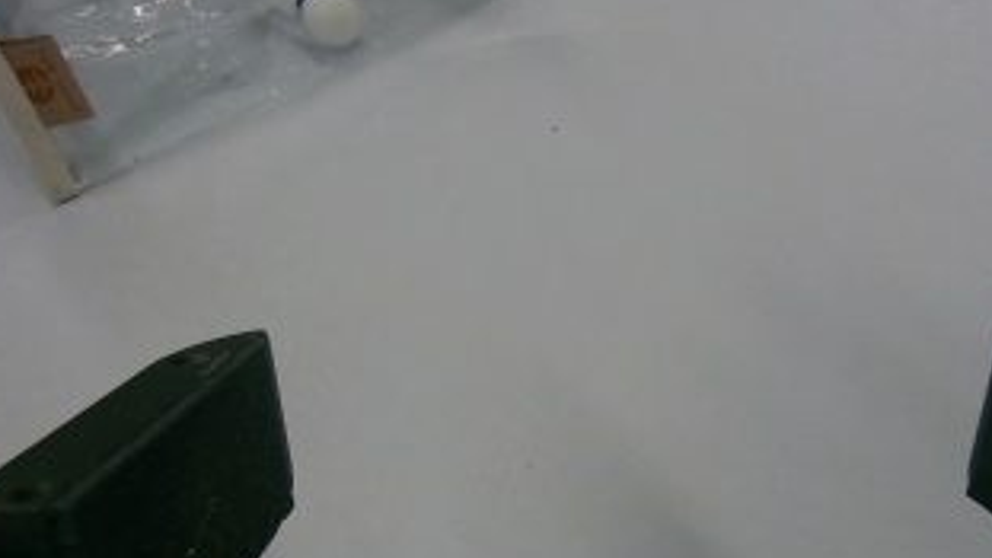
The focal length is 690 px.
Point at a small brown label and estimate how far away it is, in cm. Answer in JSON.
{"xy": [46, 84], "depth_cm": 25.6}
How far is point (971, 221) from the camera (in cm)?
21.2
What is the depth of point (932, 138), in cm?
23.8
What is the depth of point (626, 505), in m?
0.170
